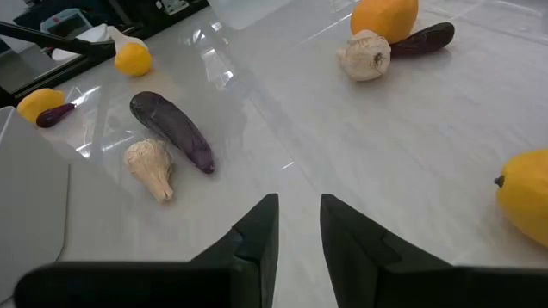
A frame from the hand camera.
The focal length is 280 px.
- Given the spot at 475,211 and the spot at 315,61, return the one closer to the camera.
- The spot at 475,211 is nearer.
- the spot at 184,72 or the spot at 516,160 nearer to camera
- That would be the spot at 516,160.
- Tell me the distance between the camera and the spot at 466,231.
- That's 15.1 cm.
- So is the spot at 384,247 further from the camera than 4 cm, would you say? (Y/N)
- Y
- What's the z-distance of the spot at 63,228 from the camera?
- Roughly 26.4 cm from the viewpoint.
